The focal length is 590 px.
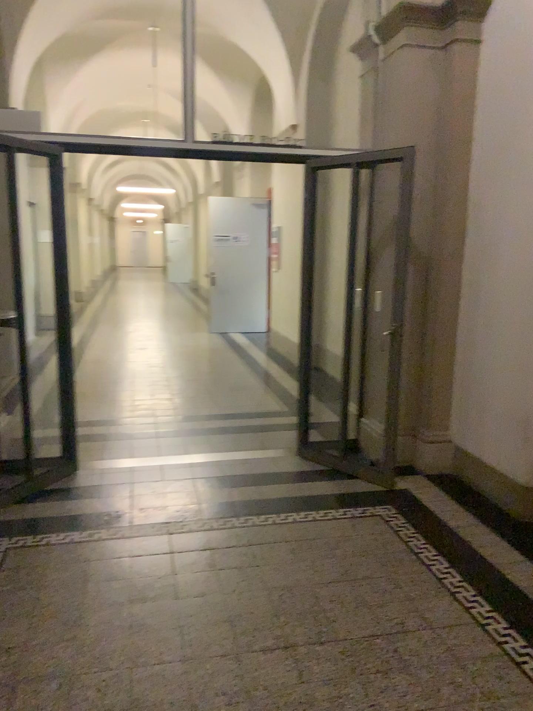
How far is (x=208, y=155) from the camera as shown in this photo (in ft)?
13.0

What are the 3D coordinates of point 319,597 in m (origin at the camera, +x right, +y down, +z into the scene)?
(0.24, 1.10, 2.61)

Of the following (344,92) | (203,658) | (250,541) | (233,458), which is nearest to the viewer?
(203,658)

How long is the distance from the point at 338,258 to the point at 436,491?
6.70 ft

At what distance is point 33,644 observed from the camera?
226 centimetres

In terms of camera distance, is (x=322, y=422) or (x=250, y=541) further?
(x=322, y=422)

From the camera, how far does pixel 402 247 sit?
3.57 meters

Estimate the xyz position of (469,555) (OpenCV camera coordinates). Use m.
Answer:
(1.02, 1.04, 2.96)

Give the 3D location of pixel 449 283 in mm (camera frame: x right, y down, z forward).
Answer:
(1225, -428, 3922)

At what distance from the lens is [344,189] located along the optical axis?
15.4ft

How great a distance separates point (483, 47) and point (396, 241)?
4.26 feet

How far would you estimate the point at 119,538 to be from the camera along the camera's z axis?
3086mm

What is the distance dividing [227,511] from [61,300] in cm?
170

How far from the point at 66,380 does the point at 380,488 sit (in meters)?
2.20

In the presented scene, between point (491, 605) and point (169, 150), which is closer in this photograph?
point (491, 605)

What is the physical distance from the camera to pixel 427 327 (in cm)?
407

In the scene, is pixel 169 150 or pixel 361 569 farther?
pixel 169 150

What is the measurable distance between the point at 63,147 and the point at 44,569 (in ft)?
7.86

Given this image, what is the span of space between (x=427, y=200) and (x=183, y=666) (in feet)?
10.2

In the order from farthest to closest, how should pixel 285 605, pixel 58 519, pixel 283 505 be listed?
pixel 283 505
pixel 58 519
pixel 285 605

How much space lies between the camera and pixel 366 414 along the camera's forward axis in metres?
4.41

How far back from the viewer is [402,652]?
7.42ft

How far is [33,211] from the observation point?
3535mm
